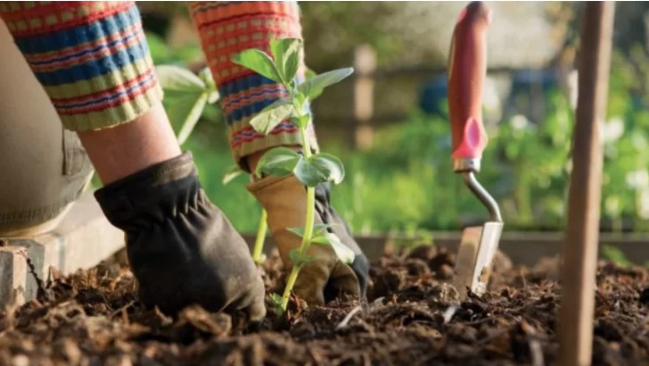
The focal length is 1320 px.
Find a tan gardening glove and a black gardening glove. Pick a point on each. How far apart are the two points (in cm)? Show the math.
Tan gardening glove: pixel (324, 257), depth ~ 140.9 cm
Black gardening glove: pixel (182, 242), depth ~ 124.2 cm
Gap in the image plane ~ 13.6 cm
Depth gap = 140.9 - 124.2 = 16.7 cm
Total distance = sqrt(gap in the image plane**2 + depth gap**2) = sqrt(13.6**2 + 16.7**2) = 21.5 cm
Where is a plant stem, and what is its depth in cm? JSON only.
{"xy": [307, 228], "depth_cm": 132.6}
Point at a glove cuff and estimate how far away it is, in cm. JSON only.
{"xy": [151, 194], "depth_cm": 122.6}
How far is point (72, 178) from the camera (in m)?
1.60
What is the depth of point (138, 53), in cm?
123.4
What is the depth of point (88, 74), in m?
1.20
